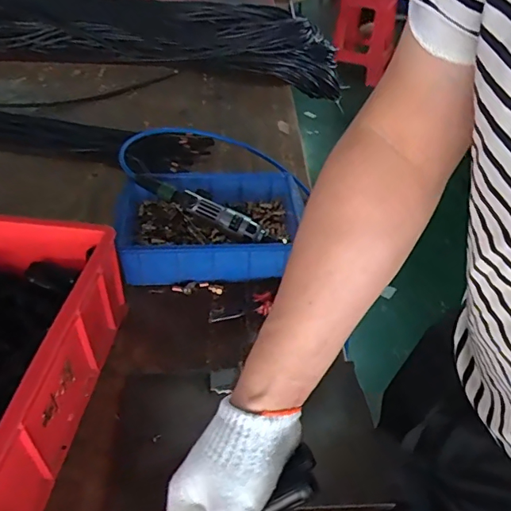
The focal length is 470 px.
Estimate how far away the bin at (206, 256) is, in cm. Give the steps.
Opposite edges: (114, 224), (302, 214)
True span ~ 31.4 cm
Apparent span = sqrt((302 - 114)**2 + (224 - 214)**2) = 188 px
Distance = focal length * true span / apparent span = 470 * 31.4 / 188 = 78.5 cm
